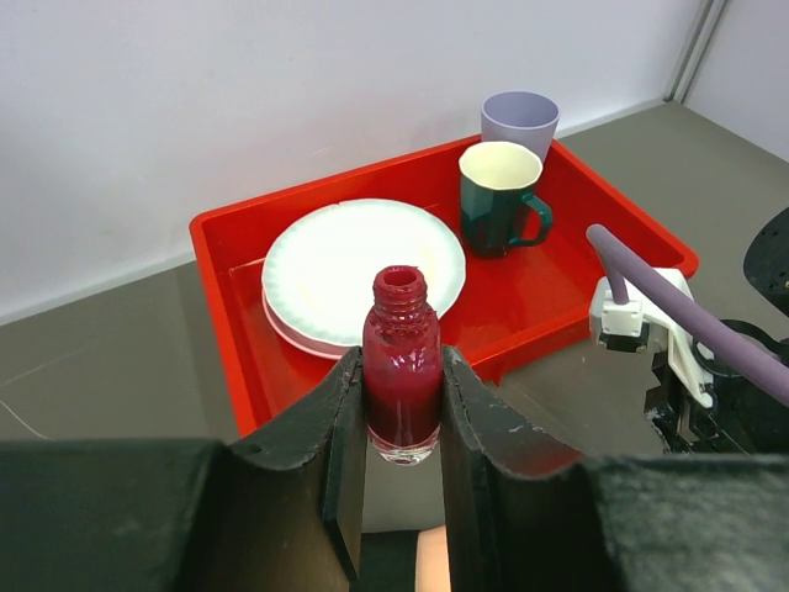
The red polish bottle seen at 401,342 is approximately 0.8 inches in width.
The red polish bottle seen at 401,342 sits 4.4 inches from the camera.
